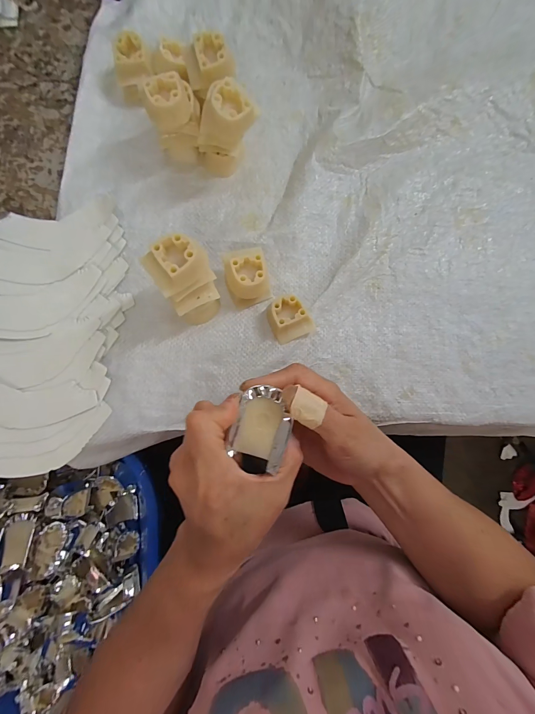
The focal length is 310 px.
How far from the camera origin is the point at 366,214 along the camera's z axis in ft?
1.075

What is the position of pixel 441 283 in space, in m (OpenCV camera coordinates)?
(0.183, -0.077, 0.327)

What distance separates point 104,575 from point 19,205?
0.430 m

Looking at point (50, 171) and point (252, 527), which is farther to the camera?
point (50, 171)

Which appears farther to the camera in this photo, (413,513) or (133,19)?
(133,19)

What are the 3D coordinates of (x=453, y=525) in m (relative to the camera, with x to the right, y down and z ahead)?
(0.149, 0.134, 0.247)

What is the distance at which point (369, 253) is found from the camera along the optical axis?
0.319 metres

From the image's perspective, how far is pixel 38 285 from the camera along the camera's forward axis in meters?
0.278

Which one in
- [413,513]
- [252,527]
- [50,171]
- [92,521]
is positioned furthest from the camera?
[92,521]

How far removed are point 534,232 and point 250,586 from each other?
0.468 metres

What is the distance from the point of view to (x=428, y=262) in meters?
0.328

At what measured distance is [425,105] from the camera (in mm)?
342

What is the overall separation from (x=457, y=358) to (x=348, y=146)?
0.814 ft

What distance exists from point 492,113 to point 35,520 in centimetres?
69.8

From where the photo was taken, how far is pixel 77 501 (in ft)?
1.195

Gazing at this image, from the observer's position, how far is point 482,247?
337mm

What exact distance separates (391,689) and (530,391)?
0.940 feet

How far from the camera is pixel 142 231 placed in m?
0.307

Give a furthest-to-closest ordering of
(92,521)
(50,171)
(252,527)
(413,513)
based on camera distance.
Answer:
1. (92,521)
2. (50,171)
3. (413,513)
4. (252,527)

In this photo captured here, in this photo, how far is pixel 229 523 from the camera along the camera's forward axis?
7.40 inches

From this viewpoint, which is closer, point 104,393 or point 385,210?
point 104,393

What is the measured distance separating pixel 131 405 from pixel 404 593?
26.7cm

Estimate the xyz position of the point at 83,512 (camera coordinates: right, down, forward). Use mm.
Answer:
(-219, 184, 368)
